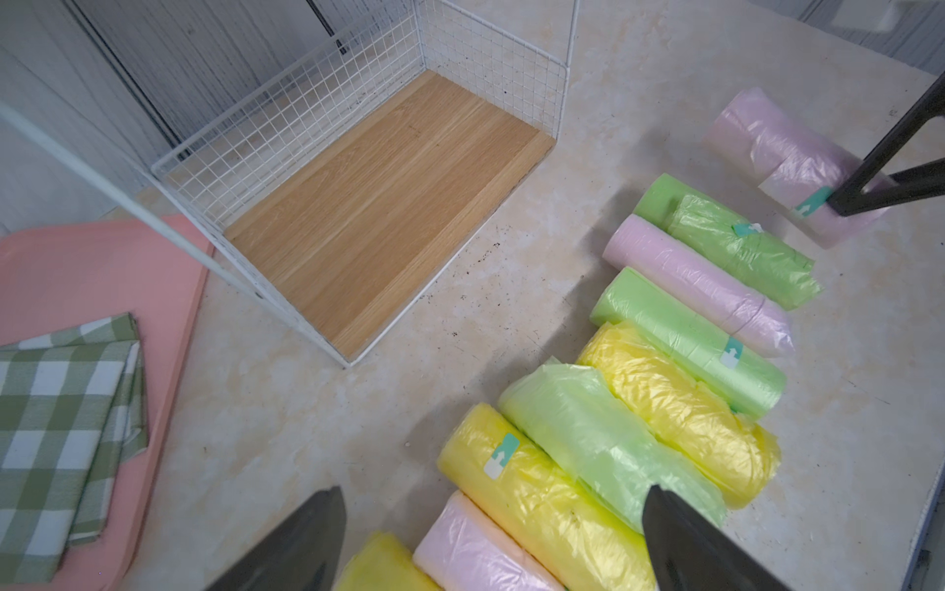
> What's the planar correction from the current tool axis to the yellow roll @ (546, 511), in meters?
right 0.035, down 0.092
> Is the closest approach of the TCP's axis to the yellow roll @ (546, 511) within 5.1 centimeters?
no
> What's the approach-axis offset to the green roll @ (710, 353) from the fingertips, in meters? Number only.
0.126
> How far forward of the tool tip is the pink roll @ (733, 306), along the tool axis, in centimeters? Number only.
15.4
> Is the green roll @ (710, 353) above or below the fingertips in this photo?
above
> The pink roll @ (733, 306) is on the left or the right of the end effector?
right
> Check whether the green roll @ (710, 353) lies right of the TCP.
yes
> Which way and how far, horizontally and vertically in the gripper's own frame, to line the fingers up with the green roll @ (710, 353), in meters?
right 0.153, down 0.035
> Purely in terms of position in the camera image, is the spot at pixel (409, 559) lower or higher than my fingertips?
lower
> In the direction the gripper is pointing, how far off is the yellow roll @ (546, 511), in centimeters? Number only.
5.9
